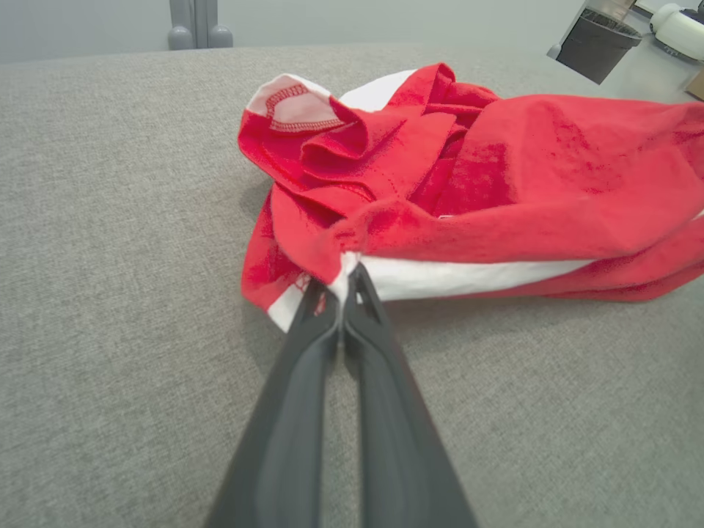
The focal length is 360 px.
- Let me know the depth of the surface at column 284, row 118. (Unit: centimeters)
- 15.1 cm.
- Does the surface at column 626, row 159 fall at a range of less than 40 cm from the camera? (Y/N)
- Y.
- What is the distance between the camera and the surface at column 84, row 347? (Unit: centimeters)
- 12.4 cm.
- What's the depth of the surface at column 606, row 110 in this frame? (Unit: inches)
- 8.1 in.
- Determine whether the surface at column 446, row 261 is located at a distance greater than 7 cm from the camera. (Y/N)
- Y.
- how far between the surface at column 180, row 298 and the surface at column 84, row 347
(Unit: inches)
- 1.5 in.
